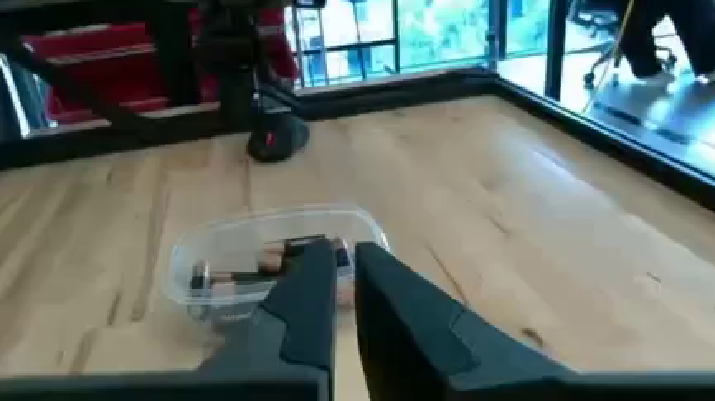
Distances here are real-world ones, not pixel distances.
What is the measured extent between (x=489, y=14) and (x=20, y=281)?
3.084 metres

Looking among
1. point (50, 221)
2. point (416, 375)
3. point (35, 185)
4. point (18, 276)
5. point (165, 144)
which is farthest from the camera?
point (165, 144)

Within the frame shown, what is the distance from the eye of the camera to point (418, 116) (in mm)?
704

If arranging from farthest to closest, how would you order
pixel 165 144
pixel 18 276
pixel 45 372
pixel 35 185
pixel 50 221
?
pixel 165 144
pixel 35 185
pixel 50 221
pixel 18 276
pixel 45 372

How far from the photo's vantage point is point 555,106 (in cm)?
65.1

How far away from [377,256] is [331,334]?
30mm

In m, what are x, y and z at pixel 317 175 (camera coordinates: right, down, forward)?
(-0.042, -0.026, 0.561)

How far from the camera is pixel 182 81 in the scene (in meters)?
0.884

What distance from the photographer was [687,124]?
7.816 feet

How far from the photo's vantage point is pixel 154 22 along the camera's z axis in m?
0.827

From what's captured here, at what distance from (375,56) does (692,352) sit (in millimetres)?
2858

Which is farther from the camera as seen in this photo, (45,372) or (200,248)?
(200,248)

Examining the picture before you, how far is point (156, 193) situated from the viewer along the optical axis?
1.806ft

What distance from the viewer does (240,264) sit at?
0.420 m

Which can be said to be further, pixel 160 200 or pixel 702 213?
pixel 160 200

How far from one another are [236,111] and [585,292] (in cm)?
48.1

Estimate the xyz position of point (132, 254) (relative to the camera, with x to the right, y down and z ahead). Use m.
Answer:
(-0.190, 0.046, 0.441)

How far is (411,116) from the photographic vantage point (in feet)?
2.317

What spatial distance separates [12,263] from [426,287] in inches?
18.62

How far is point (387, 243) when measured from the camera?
17.02 inches

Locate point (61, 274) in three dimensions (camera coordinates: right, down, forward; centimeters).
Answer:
(-24.2, 6.1, 41.9)

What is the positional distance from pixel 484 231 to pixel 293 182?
0.205 m

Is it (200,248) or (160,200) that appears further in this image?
(160,200)
